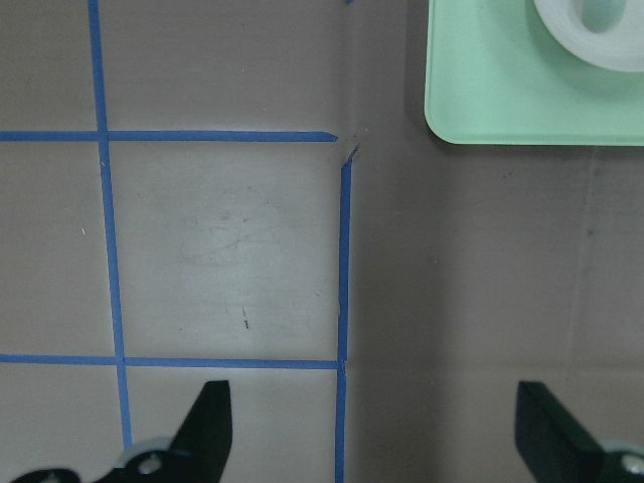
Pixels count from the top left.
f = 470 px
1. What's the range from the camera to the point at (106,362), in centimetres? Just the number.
51.4
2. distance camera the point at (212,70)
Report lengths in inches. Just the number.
17.7
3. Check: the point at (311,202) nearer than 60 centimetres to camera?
Yep
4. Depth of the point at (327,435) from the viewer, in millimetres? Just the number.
527
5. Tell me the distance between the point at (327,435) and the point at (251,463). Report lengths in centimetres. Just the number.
9.5
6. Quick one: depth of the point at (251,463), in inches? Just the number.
21.1
